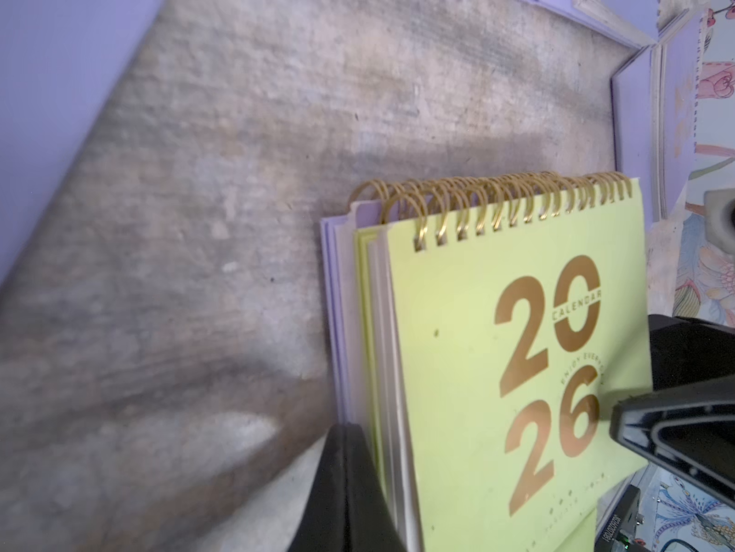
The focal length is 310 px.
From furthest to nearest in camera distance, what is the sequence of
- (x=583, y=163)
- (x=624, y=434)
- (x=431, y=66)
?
(x=583, y=163) → (x=624, y=434) → (x=431, y=66)

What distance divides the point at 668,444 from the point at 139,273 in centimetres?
19.8

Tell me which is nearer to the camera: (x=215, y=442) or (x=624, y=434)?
(x=215, y=442)

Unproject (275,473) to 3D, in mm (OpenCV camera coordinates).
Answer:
(-28, 55, 92)

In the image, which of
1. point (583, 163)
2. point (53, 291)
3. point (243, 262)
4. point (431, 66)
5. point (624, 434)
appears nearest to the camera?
point (53, 291)

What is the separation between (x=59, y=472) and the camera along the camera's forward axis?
0.060 metres

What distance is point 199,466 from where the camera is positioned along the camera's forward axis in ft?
0.255

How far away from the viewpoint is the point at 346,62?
0.092 metres

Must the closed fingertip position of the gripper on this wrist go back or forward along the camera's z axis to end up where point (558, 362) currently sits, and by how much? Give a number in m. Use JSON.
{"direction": "forward", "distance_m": 0.031}

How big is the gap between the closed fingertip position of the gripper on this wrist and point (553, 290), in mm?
91

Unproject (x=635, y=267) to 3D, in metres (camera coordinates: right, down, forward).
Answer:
(0.130, -0.004, 0.161)

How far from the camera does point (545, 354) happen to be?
121mm

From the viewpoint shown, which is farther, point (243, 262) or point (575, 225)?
point (575, 225)

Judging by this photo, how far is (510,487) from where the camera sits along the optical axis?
0.376ft

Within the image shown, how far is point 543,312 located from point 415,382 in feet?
0.206

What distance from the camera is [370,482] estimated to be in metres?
0.072

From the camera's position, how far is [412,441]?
8.6 centimetres

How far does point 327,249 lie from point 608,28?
0.239 metres

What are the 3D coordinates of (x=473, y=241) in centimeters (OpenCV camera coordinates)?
(3.1, -1.0, 9.4)

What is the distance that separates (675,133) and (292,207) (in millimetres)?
399

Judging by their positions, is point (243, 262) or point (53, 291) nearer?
point (53, 291)

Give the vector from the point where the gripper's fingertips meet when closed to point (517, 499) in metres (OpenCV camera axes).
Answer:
(0.060, 0.027, 0.022)

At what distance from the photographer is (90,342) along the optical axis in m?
0.061

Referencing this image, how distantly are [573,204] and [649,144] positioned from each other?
0.836 feet

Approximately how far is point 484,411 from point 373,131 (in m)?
0.092

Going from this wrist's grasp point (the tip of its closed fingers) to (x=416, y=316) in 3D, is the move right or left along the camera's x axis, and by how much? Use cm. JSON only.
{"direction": "right", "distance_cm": 1.9}

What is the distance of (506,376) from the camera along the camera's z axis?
108 millimetres
